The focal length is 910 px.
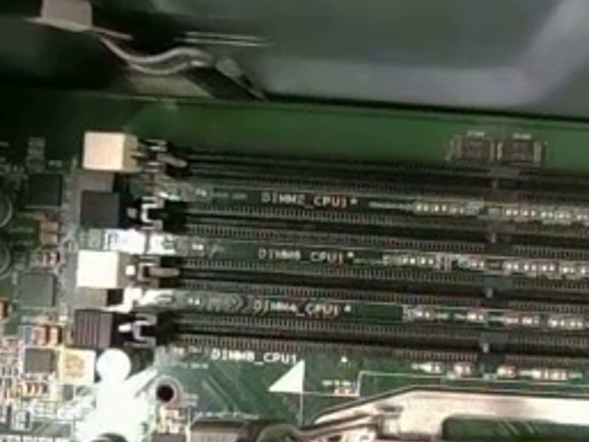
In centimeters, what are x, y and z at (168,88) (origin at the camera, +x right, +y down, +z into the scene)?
(-2.3, -2.5, 17.7)

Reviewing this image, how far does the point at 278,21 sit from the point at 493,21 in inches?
1.32

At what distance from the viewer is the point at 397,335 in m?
0.17

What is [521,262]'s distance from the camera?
17.0cm

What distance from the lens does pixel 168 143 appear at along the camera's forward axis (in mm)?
174

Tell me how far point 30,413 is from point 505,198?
0.328 ft

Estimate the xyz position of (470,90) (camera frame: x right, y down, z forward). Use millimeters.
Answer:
(33, -24, 168)

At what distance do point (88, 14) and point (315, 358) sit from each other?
0.07 metres

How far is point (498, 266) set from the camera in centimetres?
17.1

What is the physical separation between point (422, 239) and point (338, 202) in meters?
0.02

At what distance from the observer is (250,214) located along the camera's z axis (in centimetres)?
17.5

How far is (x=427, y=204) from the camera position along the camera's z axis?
6.80 inches

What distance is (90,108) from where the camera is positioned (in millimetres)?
181

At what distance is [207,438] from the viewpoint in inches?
6.66

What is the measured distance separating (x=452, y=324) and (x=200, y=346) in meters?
0.05

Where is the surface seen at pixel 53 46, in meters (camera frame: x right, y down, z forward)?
(-0.039, -0.029, 0.157)

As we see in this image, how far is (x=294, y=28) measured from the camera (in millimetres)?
147

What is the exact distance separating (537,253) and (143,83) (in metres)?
0.08
